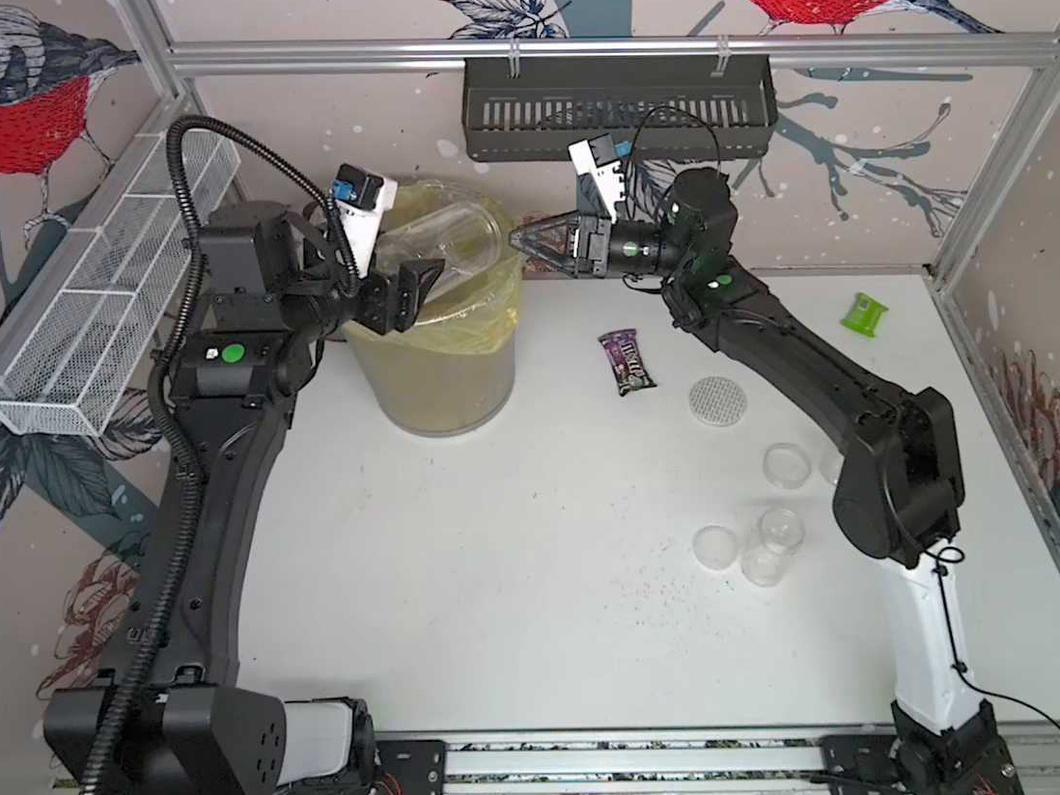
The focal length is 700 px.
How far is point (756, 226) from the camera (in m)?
1.214
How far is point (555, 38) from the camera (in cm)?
96.8
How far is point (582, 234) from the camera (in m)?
0.694
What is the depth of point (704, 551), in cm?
91.7
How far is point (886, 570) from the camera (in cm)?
60.1
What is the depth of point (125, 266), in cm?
81.8
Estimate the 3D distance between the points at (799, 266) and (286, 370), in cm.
100.0
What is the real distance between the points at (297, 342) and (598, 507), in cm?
53.9
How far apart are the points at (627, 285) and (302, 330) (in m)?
0.355
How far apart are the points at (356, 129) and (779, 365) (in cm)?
75.2
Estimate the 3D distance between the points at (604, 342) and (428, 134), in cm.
42.4
